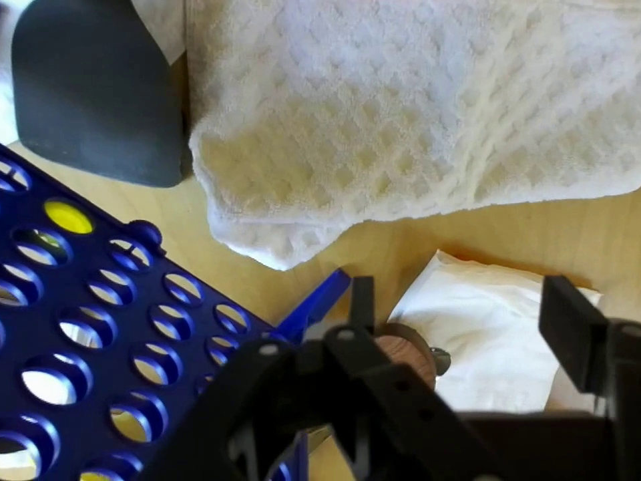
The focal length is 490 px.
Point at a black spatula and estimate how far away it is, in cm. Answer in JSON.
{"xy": [94, 94], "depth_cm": 27.1}
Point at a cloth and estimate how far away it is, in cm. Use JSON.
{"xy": [468, 304], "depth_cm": 38.9}
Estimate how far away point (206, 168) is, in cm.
29.9
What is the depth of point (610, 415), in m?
0.094
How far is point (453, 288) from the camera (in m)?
0.376
